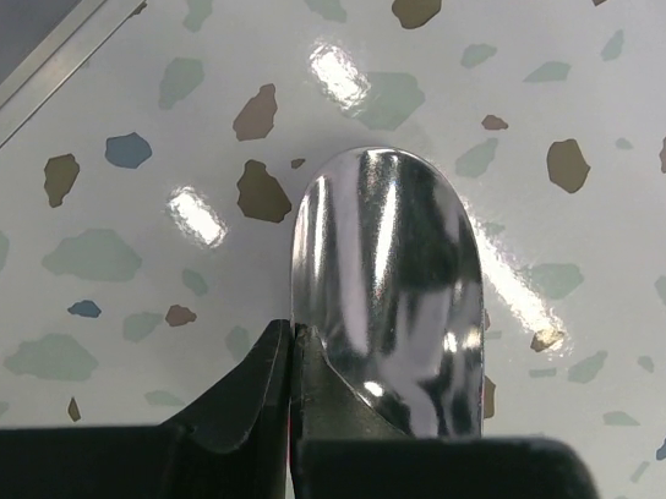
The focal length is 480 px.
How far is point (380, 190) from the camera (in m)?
0.156
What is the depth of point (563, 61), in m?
0.158
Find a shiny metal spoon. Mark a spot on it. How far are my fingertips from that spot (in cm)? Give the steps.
Where the fingertips would meet: pixel (293, 332), depth ≈ 14.8 cm
Shiny metal spoon: pixel (387, 285), depth ≈ 15.8 cm
Forward = object depth - fingertip depth = 15.8 - 14.8 = 1.0 cm
Right of the fingertips ≈ 3.0 cm
Down from the fingertips ≈ -1.4 cm
Straight-line distance = √(forward² + right² + down²) = √(1.0² + 3.0² + (-1.4)²) = 3.5 cm
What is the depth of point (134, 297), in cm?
17.5
